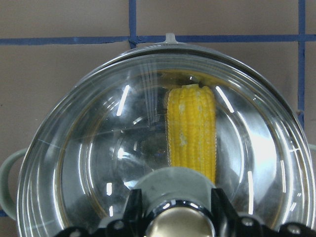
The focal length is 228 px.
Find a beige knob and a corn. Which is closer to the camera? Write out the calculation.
Beige knob: at (179, 227), depth ≈ 13.3 cm
Corn: at (191, 129), depth ≈ 22.9 cm
Depths: 13.3 < 22.9
Answer: beige knob
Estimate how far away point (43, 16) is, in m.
0.313
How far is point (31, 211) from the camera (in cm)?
19.5
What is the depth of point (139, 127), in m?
0.288
